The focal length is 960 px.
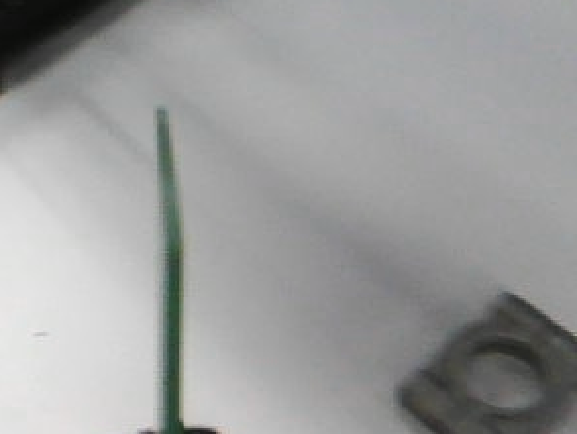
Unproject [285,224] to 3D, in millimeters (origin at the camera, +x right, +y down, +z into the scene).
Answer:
(-1, 3, 370)

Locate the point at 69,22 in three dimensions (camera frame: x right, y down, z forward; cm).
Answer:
(-9.8, -8.8, 42.8)

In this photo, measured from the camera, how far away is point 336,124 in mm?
397

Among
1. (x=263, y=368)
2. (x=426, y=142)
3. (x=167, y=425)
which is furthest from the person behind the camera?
(x=426, y=142)

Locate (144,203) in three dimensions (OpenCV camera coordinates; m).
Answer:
(-0.057, -0.006, 0.379)

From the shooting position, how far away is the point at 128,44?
432 mm

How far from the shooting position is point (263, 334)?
1.126 feet

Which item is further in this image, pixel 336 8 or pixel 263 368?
pixel 336 8

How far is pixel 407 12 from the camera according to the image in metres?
0.431

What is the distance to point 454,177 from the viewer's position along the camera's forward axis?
0.379 m

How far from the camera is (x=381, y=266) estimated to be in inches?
14.08

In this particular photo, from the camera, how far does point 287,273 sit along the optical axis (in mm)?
357

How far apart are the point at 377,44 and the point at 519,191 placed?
9.2 centimetres

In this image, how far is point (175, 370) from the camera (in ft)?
0.451

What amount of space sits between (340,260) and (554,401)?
87mm

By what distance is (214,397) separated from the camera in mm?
329

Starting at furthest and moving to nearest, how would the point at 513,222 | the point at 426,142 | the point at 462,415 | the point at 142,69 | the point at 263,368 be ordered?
1. the point at 142,69
2. the point at 426,142
3. the point at 513,222
4. the point at 263,368
5. the point at 462,415

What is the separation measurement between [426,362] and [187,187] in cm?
11.5

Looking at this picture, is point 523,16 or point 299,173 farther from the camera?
point 523,16

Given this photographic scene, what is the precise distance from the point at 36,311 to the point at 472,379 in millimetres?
156

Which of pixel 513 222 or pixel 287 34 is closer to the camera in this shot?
pixel 513 222

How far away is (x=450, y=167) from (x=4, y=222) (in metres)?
0.175

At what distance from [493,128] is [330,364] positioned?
12.0 cm
